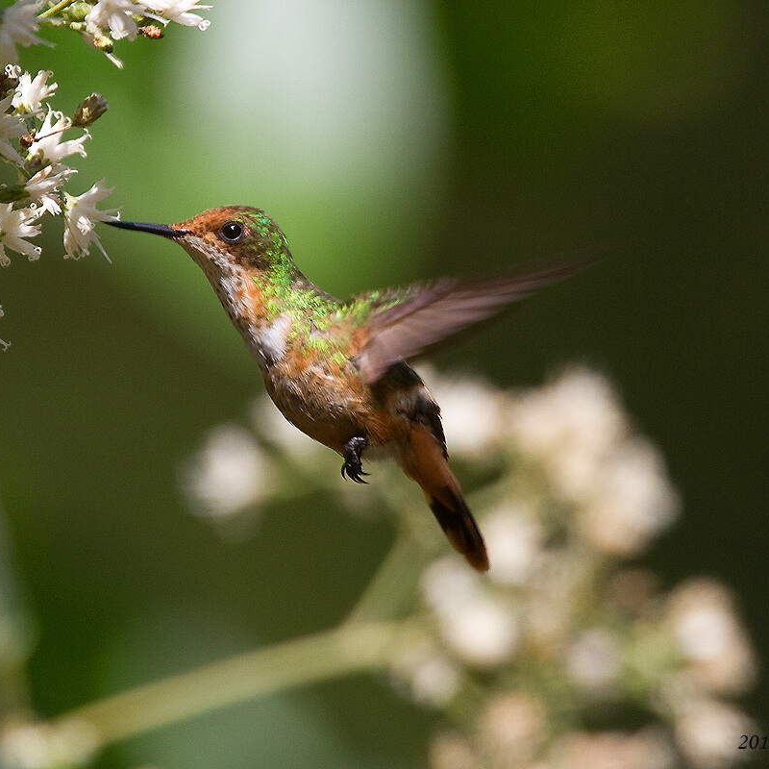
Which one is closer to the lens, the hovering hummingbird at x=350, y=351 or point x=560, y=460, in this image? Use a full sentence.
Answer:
Of the hovering hummingbird at x=350, y=351 and point x=560, y=460, nearest the camera position is the hovering hummingbird at x=350, y=351.
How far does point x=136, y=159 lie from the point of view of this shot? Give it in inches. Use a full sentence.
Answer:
The z-distance from the camera to point x=136, y=159 is 12.8in.
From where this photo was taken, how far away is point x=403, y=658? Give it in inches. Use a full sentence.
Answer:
Point x=403, y=658 has a depth from the camera of 14.0in.
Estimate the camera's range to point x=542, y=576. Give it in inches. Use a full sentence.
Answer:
In camera coordinates, point x=542, y=576 has a depth of 14.1in.
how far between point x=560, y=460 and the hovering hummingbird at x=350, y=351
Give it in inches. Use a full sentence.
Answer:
The distance from point x=560, y=460 to the hovering hummingbird at x=350, y=351 is 4.8in.
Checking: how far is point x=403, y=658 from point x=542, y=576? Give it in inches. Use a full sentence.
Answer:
A string stretched from point x=403, y=658 to point x=542, y=576 would measure 1.2in.
